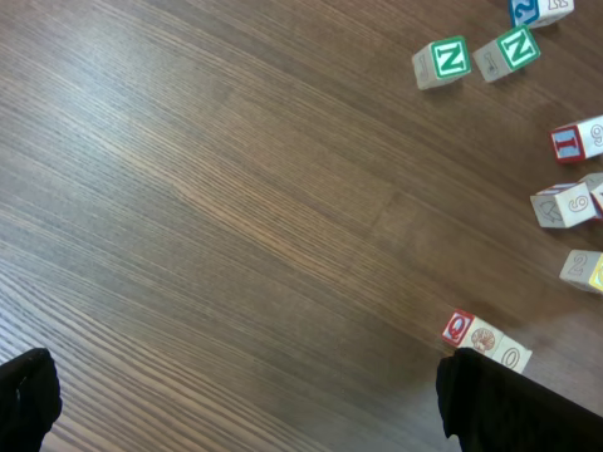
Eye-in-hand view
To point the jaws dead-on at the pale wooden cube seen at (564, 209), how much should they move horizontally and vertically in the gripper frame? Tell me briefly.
Move 25.7 centimeters right and 6.1 centimeters down.
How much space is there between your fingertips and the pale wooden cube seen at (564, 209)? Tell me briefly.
It's 35.4 centimeters.
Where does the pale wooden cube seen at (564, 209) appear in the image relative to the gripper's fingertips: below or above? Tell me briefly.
The pale wooden cube seen at (564, 209) appears above the gripper's fingertips in the image.
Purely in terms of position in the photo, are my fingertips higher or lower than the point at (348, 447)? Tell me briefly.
The fingertips are higher in the photo.
